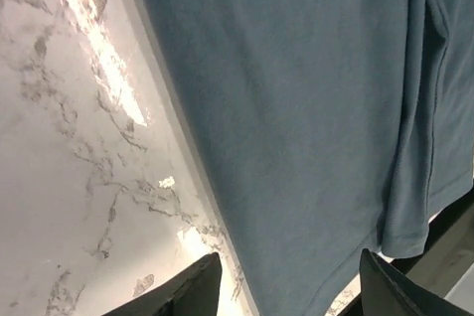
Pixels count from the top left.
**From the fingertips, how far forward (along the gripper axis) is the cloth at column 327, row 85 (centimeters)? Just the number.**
8.4

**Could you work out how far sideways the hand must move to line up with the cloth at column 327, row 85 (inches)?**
0.7 right

